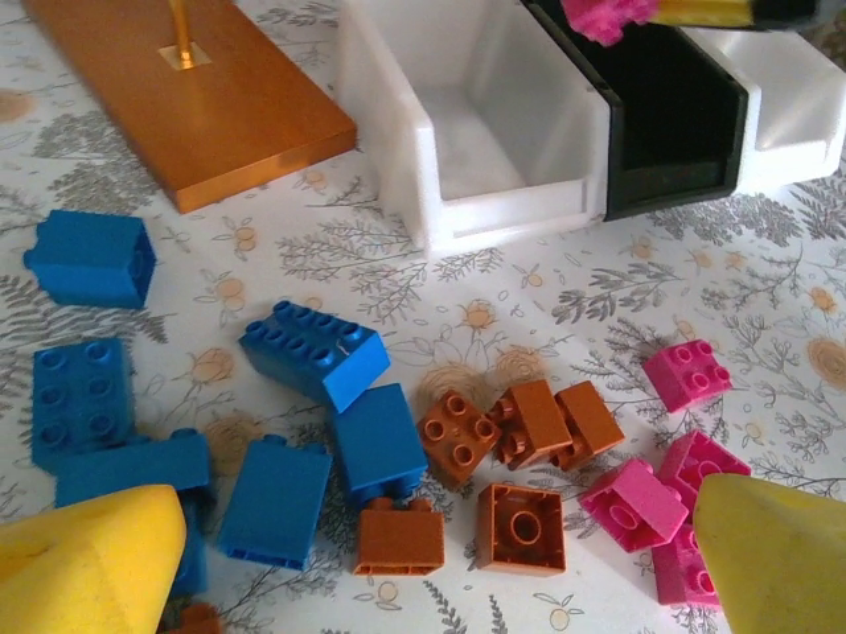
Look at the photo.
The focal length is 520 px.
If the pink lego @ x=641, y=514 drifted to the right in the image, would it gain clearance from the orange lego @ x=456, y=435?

yes

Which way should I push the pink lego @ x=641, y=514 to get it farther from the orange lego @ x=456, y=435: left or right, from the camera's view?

right

